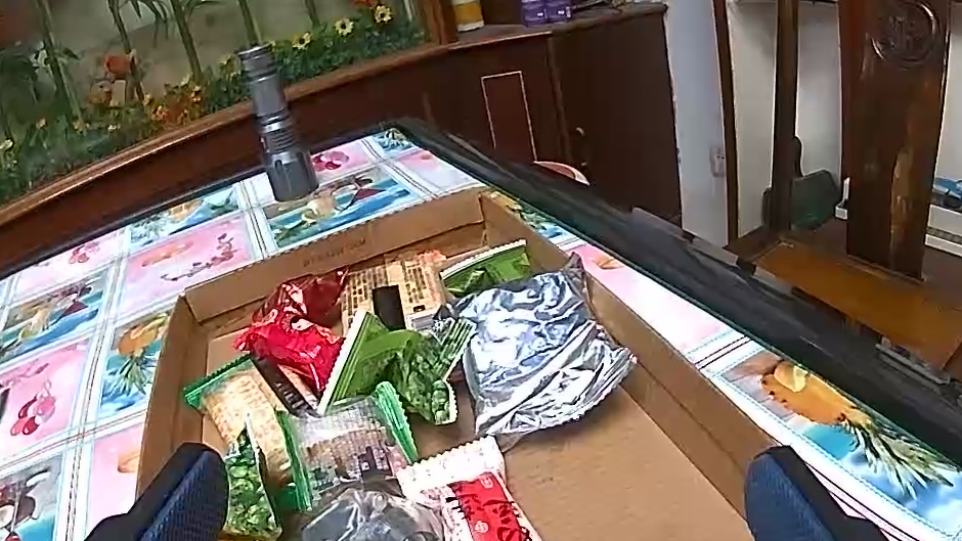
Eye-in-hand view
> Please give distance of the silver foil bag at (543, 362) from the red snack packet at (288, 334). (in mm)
Around 122 mm.
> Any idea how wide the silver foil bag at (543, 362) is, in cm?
I'd say 5.9 cm.
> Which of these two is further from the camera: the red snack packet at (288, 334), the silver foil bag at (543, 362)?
I think the red snack packet.
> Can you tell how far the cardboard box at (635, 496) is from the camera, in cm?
21.4 cm, roughly.
